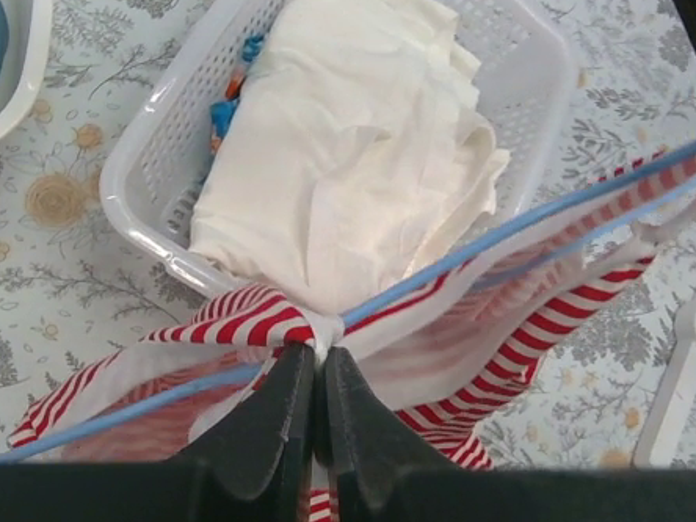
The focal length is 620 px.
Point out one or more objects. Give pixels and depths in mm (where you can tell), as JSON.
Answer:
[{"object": "blue wire hanger", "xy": [525, 223]}, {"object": "white basket", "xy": [134, 184], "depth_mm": 382}, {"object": "cream-white cloth", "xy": [353, 138], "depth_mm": 491}]

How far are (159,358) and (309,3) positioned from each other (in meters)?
0.385

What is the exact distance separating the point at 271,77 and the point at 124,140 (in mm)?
152

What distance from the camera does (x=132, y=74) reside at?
1.568ft

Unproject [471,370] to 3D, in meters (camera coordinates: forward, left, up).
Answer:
(0.205, -0.041, -0.037)

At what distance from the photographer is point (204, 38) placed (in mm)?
394

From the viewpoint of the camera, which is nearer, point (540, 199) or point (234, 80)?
point (234, 80)

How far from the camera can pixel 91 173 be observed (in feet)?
1.485

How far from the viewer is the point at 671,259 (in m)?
0.691

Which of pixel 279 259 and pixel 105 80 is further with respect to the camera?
pixel 105 80

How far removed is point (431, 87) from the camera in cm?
50.9

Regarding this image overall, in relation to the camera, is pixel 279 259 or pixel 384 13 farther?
pixel 384 13

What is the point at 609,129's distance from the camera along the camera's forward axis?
0.685m

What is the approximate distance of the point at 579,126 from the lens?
66.6 centimetres

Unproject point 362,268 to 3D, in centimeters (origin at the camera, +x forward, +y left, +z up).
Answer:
(45.5, -1.1, -0.6)

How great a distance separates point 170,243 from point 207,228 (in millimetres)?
53

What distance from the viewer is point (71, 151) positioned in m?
0.449

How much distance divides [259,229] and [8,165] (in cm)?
18.5
